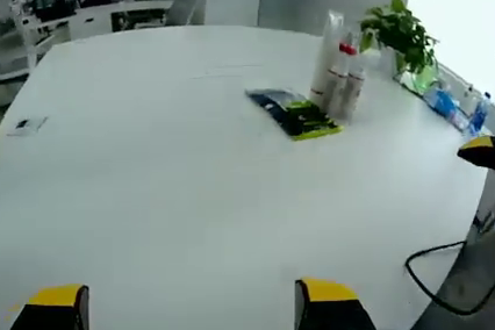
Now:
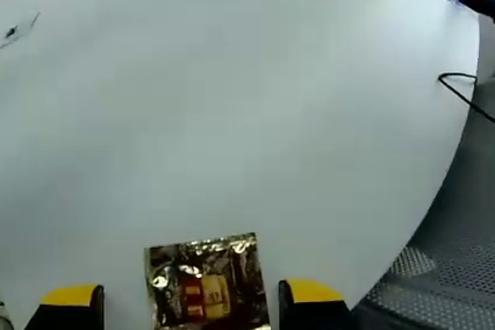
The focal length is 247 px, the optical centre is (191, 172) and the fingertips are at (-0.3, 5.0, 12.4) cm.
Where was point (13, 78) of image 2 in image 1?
[10, 176]
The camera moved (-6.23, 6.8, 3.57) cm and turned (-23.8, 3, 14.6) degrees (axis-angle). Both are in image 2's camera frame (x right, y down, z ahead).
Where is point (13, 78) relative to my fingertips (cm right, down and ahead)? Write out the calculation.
Same point in image 1: (10, 176)
Lens distortion: too large to triangulate
Depth ≈ 20.3 cm
Right of the camera ≈ -19.5 cm
Down from the camera ≈ -10.2 cm
From the fingertips = (right, down, depth) - fingertips = (-19.5, -10.2, 20.3) - (-0.3, 5.0, 12.4) = (-19.2, -15.2, 7.9) cm
Would closing now pinch that exact spot? no
